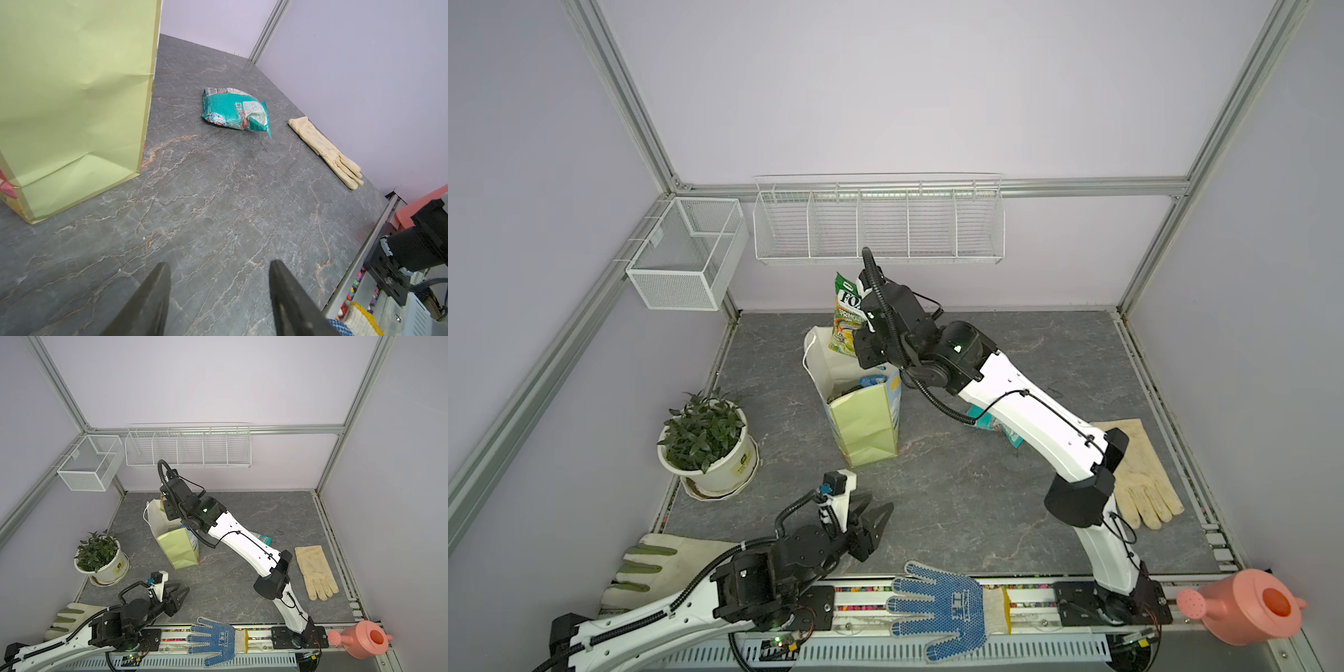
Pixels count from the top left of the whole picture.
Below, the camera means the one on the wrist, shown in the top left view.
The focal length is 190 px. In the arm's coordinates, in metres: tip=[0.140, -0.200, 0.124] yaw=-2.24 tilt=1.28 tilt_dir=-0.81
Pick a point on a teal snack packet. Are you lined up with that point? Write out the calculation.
Teal snack packet: pixel (234, 112)
Spot straight below the gripper: (158, 316)
Error right in the image ≈ 0.080 m
Error up in the image ≈ 0.315 m
Image right, in the arm's axes = (cos(yaw), sin(yaw)) = (cos(-2.24), sin(-2.24)) = (-0.620, -0.784)
Image up, in the arm's axes = (-sin(yaw), cos(yaw)) = (0.784, -0.620)
Move = error right × image right + error up × image up = 0.080 × (-0.620, -0.784) + 0.315 × (0.784, -0.620) = (0.197, -0.258) m
New position = tip + move = (0.140, -0.200) + (0.197, -0.258) = (0.337, -0.458) m
Length of the move = √(0.197² + (-0.258)²) = 0.325 m
Lined up (within 0.02 m)? 0.325 ≥ 0.02, so no
